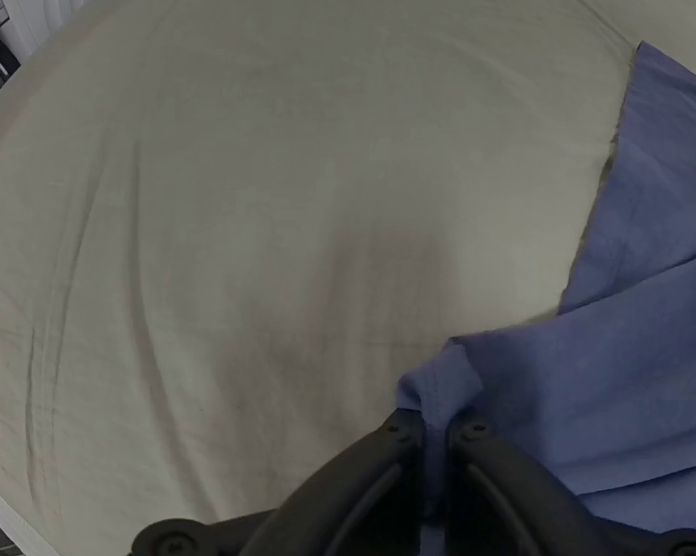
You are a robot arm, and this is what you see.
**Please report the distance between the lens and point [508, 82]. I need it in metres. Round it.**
0.18 m

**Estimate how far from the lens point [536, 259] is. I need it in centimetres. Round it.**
13 cm

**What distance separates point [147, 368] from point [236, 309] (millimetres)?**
48 mm

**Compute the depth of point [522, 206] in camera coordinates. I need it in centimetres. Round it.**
14 cm

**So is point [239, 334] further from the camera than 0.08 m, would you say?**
yes

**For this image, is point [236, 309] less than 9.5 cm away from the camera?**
no

